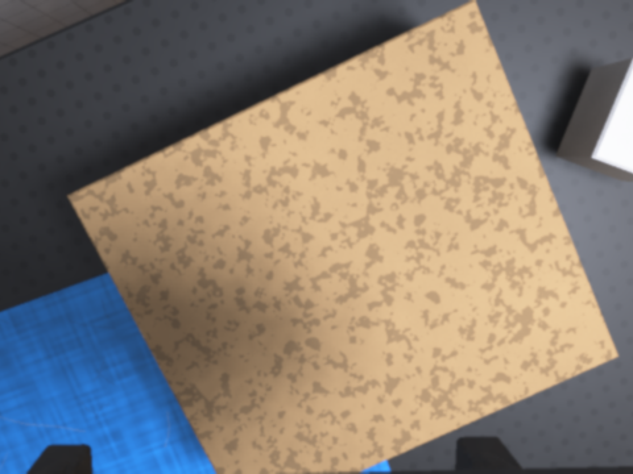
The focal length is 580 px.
Prompt: What's the range from the camera to the box at pixel (x=352, y=260)?
Response: roughly 7.7 inches

Prompt: From the camera, how far is the block at pixel (x=632, y=121)?
Response: roughly 8.6 inches

Prompt: In terms of depth, which comes first from the camera: pixel (x=25, y=316) or pixel (x=205, y=349)?
Response: pixel (x=205, y=349)

Prompt: Depth reading at pixel (x=191, y=331)?
Response: roughly 7.8 inches

Prompt: What's the camera depth reading for pixel (x=361, y=112)?
Response: roughly 7.5 inches

